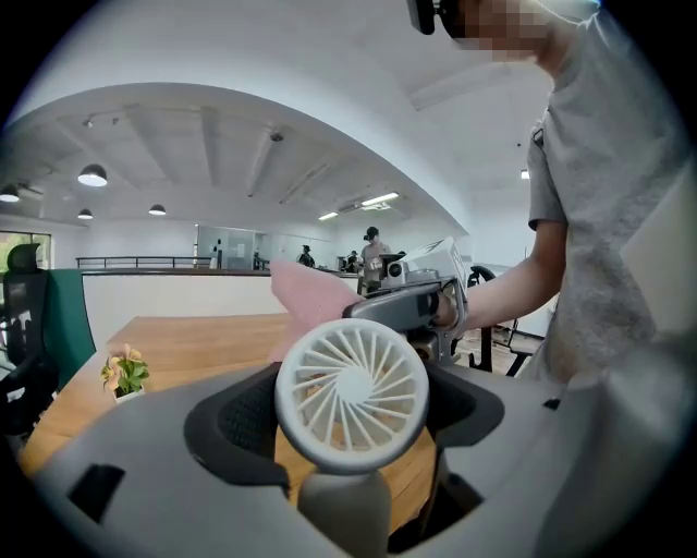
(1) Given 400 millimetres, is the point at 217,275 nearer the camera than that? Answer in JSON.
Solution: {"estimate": false}
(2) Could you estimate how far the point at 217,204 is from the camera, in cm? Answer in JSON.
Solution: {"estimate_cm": 429.2}
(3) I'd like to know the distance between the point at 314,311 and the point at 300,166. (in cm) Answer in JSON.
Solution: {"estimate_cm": 462.8}
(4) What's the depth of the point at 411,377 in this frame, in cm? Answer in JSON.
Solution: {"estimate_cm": 6.7}
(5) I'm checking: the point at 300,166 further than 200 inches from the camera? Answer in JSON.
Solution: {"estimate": false}
